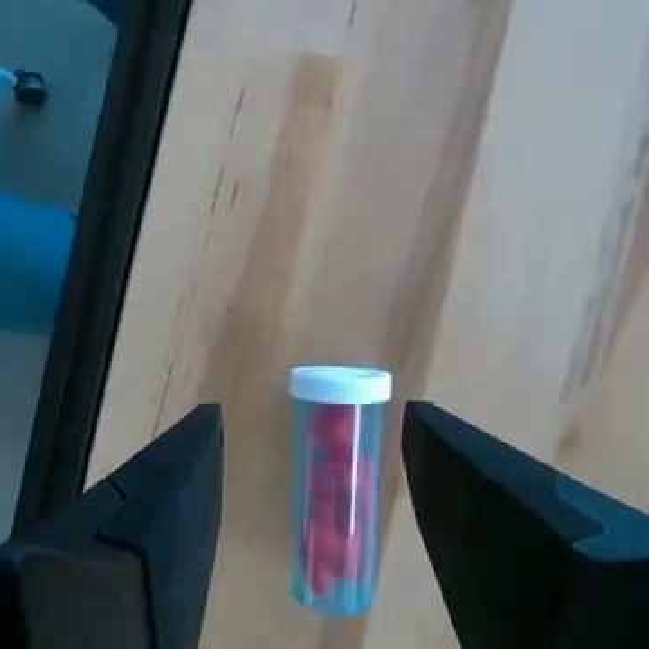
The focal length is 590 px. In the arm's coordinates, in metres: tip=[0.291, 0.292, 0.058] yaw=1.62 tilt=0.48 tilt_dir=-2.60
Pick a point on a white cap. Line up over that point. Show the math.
White cap: pixel (341, 384)
Where the gripper would land: (341, 409)
Offset right in the image: about 0.000 m
Offset up in the image: about 0.005 m
Image right, in the arm's axes = (cos(yaw), sin(yaw)) = (cos(1.62), sin(1.62)) = (-0.049, 0.999)
Image up, in the arm's axes = (-sin(yaw), cos(yaw)) = (-0.999, -0.049)
Move = offset right * image right + offset up * image up = 0.000 * (-0.049, 0.999) + 0.005 * (-0.999, -0.049) = (-0.005, 0.000) m
Target = tip + move = (0.291, 0.292) + (-0.005, 0.000) = (0.286, 0.292) m
Distance to move = sqrt((-0.005)^2 + 0.000^2) = 0.005 m
Lined up before moving (within 0.02 m)? 0.005 < 0.02, so yes
